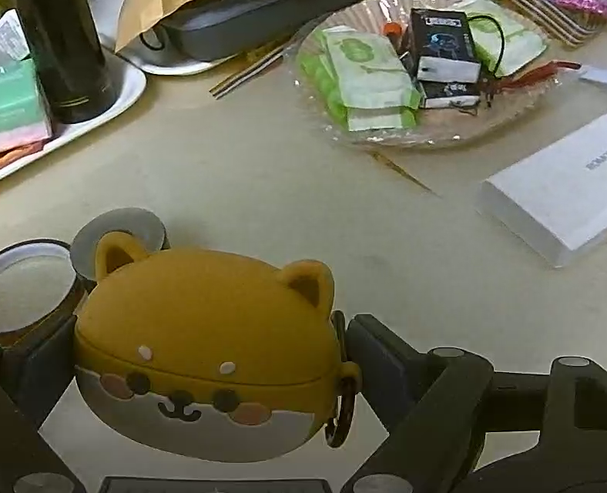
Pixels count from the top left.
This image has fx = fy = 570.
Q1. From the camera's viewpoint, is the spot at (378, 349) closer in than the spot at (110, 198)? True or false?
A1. True

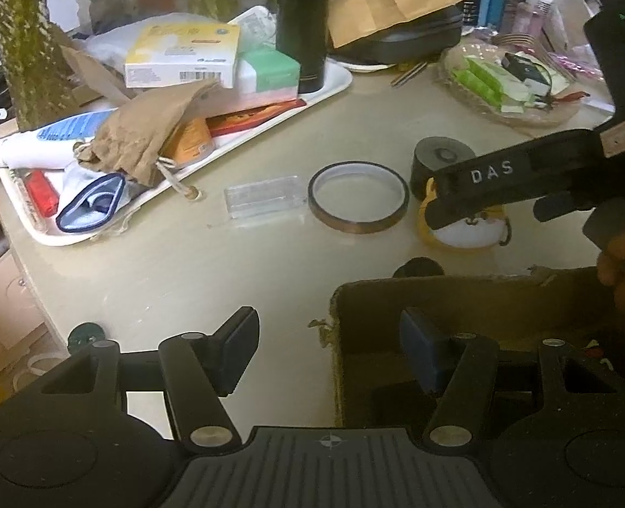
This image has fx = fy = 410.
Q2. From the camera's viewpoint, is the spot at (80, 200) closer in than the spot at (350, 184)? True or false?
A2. True

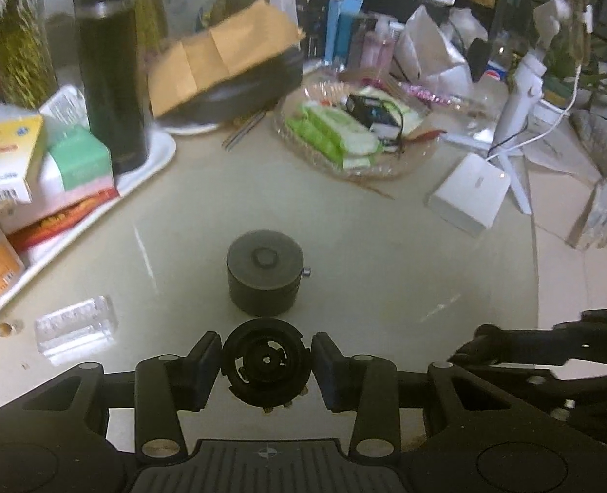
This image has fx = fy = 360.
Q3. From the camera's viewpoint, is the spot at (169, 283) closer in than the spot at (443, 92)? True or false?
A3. True

